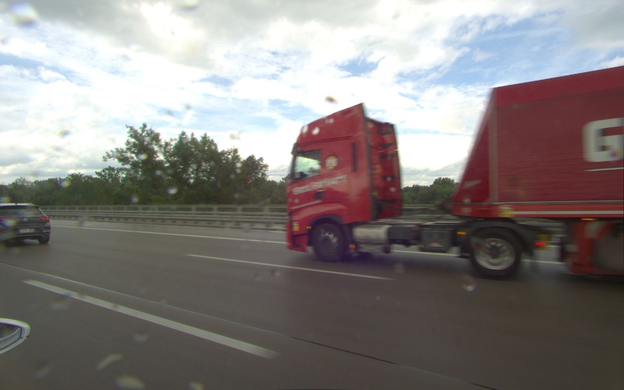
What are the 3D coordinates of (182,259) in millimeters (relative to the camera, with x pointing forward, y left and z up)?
(8709, 3551, -1525)

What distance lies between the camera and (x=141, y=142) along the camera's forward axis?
150 ft

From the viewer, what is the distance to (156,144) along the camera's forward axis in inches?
1910

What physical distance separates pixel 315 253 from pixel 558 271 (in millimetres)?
5902

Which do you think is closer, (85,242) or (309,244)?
(309,244)

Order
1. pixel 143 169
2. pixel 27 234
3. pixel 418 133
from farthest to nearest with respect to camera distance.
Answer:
pixel 143 169 > pixel 27 234 > pixel 418 133

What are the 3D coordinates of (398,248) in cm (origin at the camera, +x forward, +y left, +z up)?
(752, -204, -108)

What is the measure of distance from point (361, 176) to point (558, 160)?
382 cm

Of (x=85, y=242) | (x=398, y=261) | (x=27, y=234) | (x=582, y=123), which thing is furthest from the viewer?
(x=85, y=242)

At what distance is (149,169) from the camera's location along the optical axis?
43.6 meters

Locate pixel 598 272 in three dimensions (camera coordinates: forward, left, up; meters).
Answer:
(6.92, -6.21, -1.50)

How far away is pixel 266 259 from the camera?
344 inches

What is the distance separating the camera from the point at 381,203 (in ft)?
24.6

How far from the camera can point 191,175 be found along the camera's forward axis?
5507 centimetres

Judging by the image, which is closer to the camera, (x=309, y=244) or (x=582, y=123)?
(x=582, y=123)

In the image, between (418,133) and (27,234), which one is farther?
(27,234)

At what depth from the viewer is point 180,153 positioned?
46.5 meters

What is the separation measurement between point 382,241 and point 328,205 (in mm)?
1649

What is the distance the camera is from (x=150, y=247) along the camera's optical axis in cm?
1086

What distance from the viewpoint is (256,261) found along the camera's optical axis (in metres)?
8.29

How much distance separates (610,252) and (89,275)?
10001 millimetres

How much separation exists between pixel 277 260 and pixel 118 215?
26.1 meters

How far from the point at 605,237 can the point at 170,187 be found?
5303 centimetres
